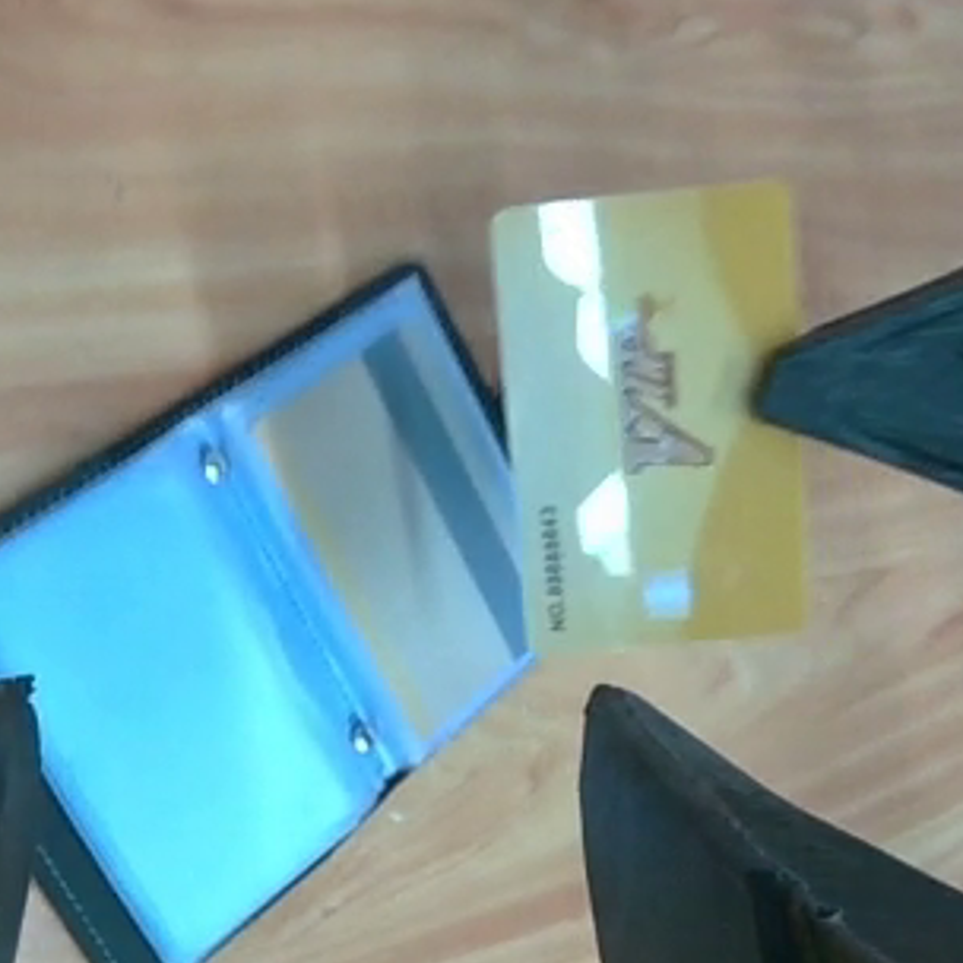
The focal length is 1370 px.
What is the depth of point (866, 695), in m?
0.43
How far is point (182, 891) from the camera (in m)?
0.28
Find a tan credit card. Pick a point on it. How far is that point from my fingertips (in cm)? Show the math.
Where the fingertips would meet: pixel (306, 713), depth ~ 14.9 cm
Tan credit card: pixel (644, 277), depth ~ 23.9 cm
Forward = object depth - fingertip depth = 23.9 - 14.9 = 9.0 cm
Right of the fingertips ~ 5.8 cm
Down from the fingertips ~ -6.6 cm
Distance = sqrt(forward**2 + right**2 + down**2) = sqrt(9.0**2 + 5.8**2 + (-6.6)**2) = 12.6 cm
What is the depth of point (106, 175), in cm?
29.3
